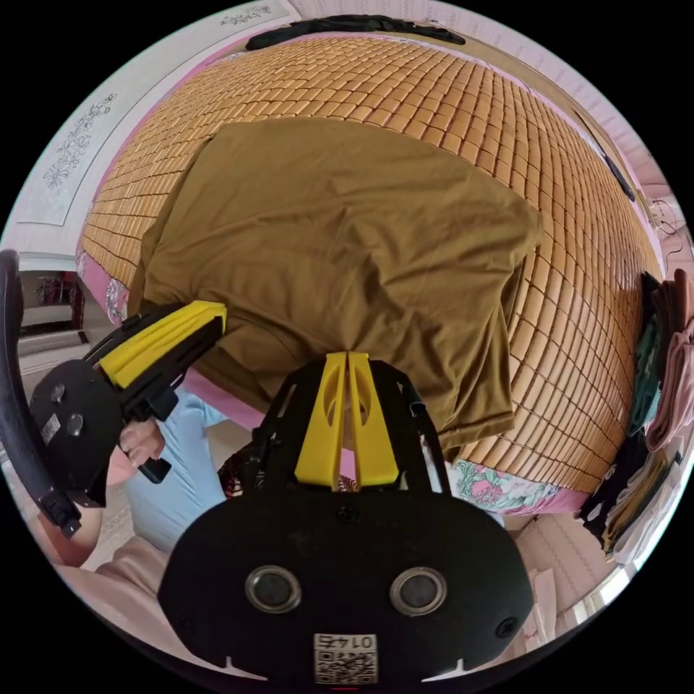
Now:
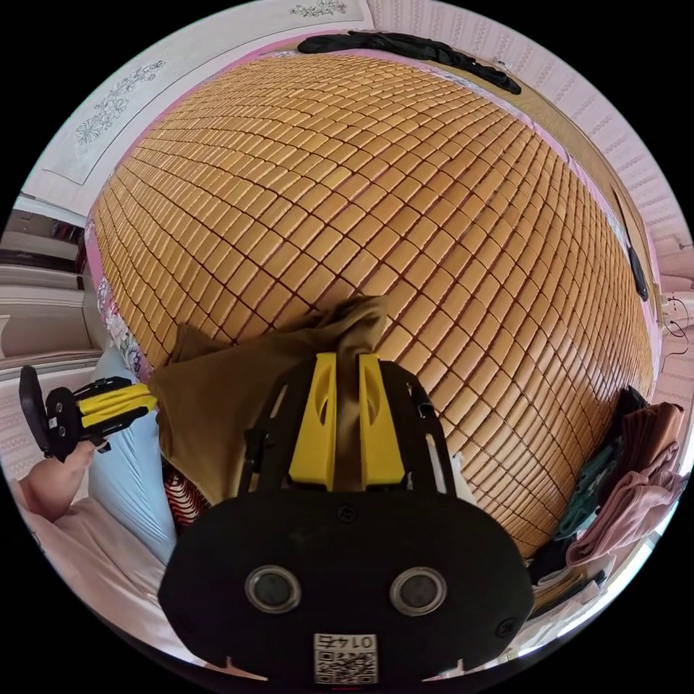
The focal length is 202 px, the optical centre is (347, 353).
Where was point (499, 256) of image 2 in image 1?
[515, 159]
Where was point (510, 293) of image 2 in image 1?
[534, 185]
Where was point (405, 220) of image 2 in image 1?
[437, 136]
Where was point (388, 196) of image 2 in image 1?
[414, 122]
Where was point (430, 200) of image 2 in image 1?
[447, 123]
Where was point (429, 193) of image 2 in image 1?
[444, 118]
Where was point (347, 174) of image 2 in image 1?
[371, 111]
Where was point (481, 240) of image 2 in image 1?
[497, 148]
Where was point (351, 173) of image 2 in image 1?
[374, 110]
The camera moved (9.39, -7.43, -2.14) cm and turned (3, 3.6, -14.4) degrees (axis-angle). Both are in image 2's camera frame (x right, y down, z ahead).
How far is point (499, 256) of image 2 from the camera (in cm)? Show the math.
Match in image 1: (515, 159)
Lens distortion: too large to triangulate
Estimated depth ≈ 17.4 cm
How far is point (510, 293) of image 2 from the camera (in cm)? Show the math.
Match in image 1: (534, 185)
Lens distortion: too large to triangulate
Estimated depth ≈ 17.6 cm
